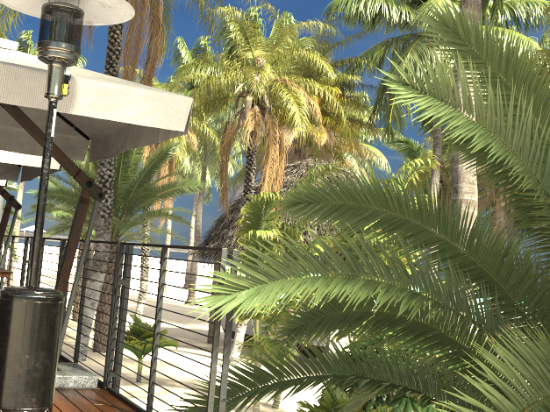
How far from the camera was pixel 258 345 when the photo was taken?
12.7 meters

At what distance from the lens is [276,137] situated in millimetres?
21509

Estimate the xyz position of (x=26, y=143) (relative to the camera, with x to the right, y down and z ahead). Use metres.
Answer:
(-2.08, -0.53, 6.46)

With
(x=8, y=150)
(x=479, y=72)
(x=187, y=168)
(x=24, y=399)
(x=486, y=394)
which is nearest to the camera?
(x=486, y=394)

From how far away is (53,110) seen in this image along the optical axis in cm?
375

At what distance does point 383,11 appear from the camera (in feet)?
96.6

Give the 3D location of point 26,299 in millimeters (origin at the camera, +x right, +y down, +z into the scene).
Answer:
(-1139, 428, 3551)

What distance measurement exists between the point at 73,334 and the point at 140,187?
641 centimetres

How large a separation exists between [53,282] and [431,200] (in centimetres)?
5346

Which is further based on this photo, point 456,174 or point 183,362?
point 183,362

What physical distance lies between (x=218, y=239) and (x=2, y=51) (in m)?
18.5

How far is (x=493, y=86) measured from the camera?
456 centimetres

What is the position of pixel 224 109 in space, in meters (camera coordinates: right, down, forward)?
(-1.48, -2.82, 22.54)

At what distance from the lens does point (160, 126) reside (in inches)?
177

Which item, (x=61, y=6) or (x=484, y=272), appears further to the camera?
(x=484, y=272)

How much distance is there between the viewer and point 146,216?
2011 centimetres

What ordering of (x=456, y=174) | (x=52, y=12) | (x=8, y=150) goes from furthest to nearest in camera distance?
(x=456, y=174)
(x=8, y=150)
(x=52, y=12)

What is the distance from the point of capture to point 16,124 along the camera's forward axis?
637 cm

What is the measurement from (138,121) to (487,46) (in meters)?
2.09

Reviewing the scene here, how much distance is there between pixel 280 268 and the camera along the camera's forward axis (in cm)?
379

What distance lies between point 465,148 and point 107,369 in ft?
10.0

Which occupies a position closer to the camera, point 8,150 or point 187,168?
point 8,150

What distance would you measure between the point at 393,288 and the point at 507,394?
1.23 metres
